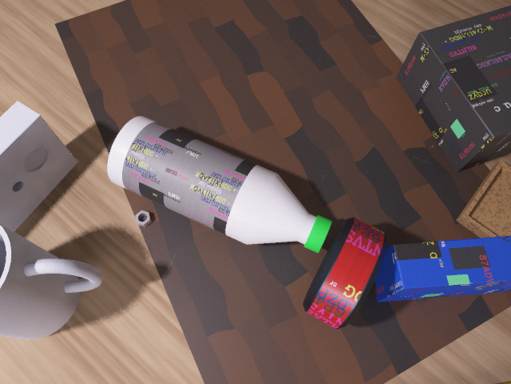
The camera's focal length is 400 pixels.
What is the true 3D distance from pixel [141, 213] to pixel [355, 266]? Around 20.4 centimetres.
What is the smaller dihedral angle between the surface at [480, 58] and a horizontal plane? Around 0°.
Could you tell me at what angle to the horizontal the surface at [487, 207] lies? Around 0°.
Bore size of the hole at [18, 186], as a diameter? Around 1.1 centimetres.
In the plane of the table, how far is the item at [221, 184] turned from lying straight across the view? Around 25°.
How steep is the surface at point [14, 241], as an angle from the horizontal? Around 89°.
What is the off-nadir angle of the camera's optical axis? Around 24°.
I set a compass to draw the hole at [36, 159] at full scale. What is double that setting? Around 2.4 centimetres.
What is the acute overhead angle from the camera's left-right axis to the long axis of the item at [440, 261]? Around 5°.
